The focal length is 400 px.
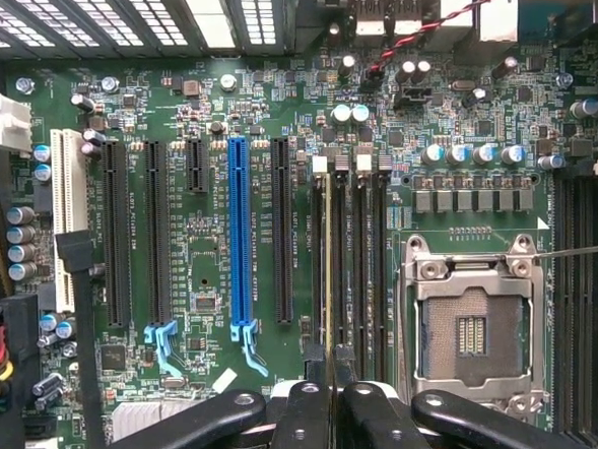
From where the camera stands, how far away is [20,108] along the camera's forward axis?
0.190 meters

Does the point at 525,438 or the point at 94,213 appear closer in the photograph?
the point at 525,438

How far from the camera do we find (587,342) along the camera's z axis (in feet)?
0.666

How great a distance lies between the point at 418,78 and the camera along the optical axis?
0.638ft

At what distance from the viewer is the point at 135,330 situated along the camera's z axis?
0.662ft

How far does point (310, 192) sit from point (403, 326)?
81 millimetres

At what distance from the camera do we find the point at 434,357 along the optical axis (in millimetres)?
200

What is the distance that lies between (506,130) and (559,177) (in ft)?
0.116

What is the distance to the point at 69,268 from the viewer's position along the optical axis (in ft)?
0.584

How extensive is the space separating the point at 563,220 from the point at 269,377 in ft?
0.559

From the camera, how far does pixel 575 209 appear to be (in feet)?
0.662

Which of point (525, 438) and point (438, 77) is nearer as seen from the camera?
point (525, 438)

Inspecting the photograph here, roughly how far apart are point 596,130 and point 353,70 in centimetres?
12.9

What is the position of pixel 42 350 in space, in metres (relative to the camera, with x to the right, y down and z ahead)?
(-0.130, 0.064, 0.201)

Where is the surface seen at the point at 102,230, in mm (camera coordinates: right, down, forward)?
(-98, 3, 200)

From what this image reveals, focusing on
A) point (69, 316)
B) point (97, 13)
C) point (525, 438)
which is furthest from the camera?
point (69, 316)

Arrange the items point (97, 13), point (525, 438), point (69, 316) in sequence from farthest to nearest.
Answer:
point (69, 316)
point (97, 13)
point (525, 438)

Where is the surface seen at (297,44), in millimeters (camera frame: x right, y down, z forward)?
(0, -89, 197)

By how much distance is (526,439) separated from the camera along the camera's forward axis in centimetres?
8.5

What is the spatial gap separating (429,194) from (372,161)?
0.110ft

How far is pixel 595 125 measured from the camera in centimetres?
20.2

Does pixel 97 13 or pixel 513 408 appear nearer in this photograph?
pixel 97 13

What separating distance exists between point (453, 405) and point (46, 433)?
203 millimetres
